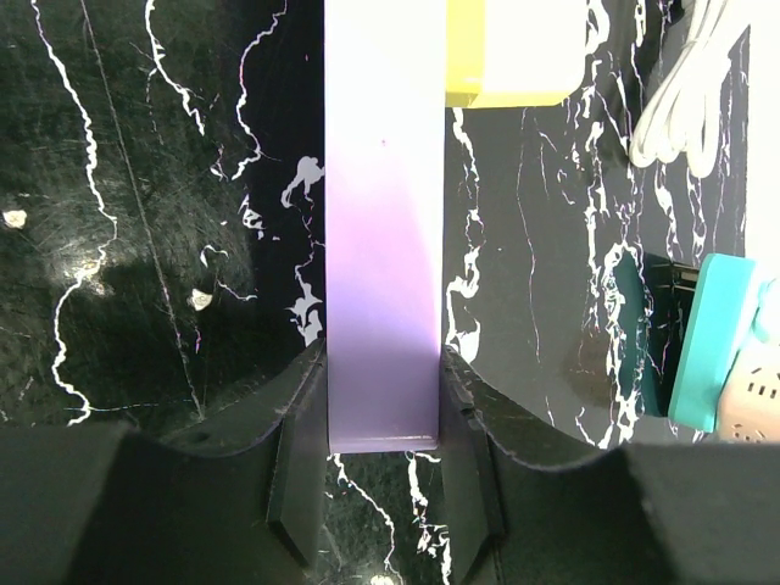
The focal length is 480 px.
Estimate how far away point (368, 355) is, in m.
0.129
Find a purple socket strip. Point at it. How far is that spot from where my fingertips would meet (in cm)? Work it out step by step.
Where the fingertips would meet: at (385, 358), depth ≈ 14.9 cm
Purple socket strip: at (385, 45), depth ≈ 12.0 cm
Ahead = object depth - fingertip depth = 12.0 - 14.9 = -2.9 cm
Right of the fingertips ≈ 0.0 cm
Down from the fingertips ≈ -8.3 cm
Straight-line distance = √(ahead² + right² + down²) = √((-2.9)² + 0.0² + (-8.3)²) = 8.8 cm
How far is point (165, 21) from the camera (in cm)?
13.1
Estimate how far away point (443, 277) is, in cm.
20.7
